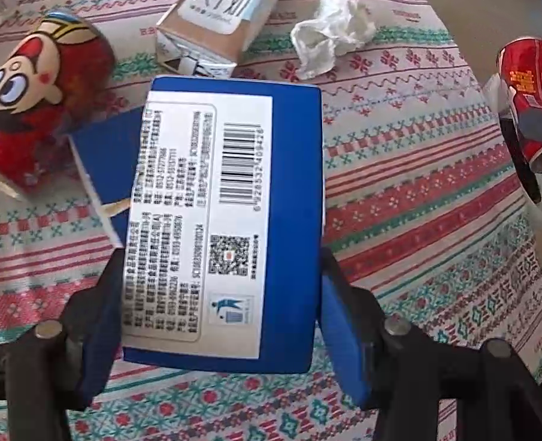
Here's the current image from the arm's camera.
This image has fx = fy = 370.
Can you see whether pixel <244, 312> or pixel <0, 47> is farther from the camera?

pixel <0, 47>

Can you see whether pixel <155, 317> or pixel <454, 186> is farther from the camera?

pixel <454, 186>

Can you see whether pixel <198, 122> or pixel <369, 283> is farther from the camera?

pixel <369, 283>

